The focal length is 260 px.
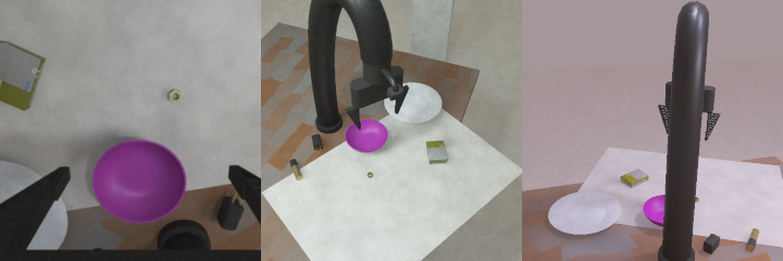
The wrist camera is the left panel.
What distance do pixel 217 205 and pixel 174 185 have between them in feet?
0.306

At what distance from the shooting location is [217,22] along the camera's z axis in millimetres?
334

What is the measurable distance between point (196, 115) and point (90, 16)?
0.653ft

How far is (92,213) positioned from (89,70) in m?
0.237

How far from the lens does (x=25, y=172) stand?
1.334 feet

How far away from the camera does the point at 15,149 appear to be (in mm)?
410

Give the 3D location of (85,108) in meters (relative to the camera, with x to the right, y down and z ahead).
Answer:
(-0.066, -0.031, 0.383)

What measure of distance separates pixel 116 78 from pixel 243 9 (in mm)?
191

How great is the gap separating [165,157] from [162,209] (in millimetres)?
83

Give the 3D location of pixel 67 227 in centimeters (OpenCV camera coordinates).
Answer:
(-10.8, 16.8, 45.3)

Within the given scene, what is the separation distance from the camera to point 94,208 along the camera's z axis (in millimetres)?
438

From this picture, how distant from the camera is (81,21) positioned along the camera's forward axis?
34.5 centimetres

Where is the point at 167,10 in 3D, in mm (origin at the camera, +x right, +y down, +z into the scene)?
(48, -156, 334)

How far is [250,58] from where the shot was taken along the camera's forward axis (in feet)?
1.136

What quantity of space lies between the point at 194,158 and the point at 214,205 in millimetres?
94

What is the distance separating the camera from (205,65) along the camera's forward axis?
0.353 m

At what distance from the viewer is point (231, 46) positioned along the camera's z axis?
343 millimetres

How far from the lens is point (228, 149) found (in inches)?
15.34
